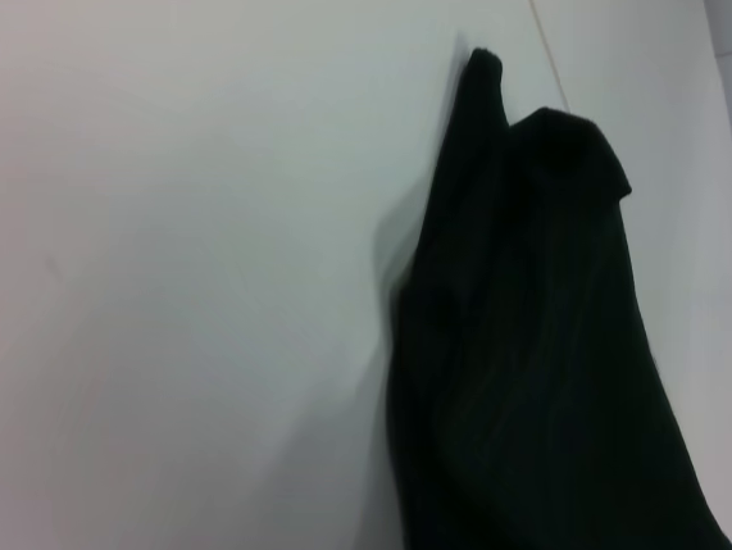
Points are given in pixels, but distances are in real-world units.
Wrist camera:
[request] What's the length of the vector from pixel (x=521, y=83) to pixel (x=90, y=35)? No need to be exact. Tell me briefly.
[reply] Approximately 224 mm.
[request] between pixel (x=521, y=83) and pixel (x=721, y=477) which is further from camera
Tell me briefly.
[reply] Pixel (x=721, y=477), by depth.
[request] Could you estimate how far pixel (x=8, y=95) is from the camera? No need to be exact. Tell me briefly.
[reply] I'd say 113 mm.
[request] Compute the depth of pixel (x=472, y=217) in camera coordinates. No need to be exact. Tell me briefly.
[reply] Maybe 241 mm.
[request] Checking: how far is pixel (x=90, y=35) from my camera right now? No need to be exact. Tell me briefly.
[reply] Somewhere near 127 mm.
